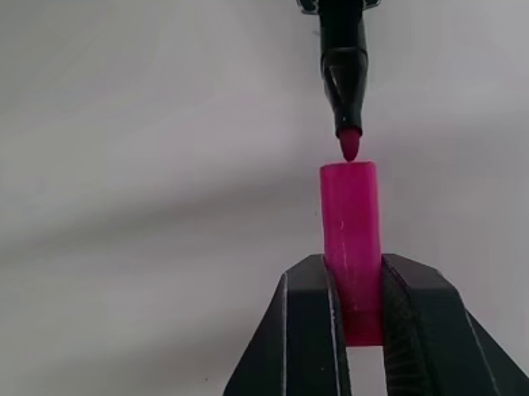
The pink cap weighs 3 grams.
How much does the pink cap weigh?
3 grams

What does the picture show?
A robot gripper holds a bright pink marker cap just below the pink tip of a black marker, against a plain pale surface.

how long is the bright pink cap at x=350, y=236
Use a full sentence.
Tip to tip, the bright pink cap at x=350, y=236 measures about 33 mm.

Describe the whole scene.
Black gripper fingers at the bottom of the view hold a bright pink cap upright in the image. Just above it, a dark marker with a pink tip points down towards the cap. The background is a plain, pale grey surface with soft shadows.

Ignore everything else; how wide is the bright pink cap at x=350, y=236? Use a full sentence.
From the image, the width of the bright pink cap at x=350, y=236 is estimated at 10 mm.

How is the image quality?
The image is slightly soft and dimly lit, with faint shadows across the background.

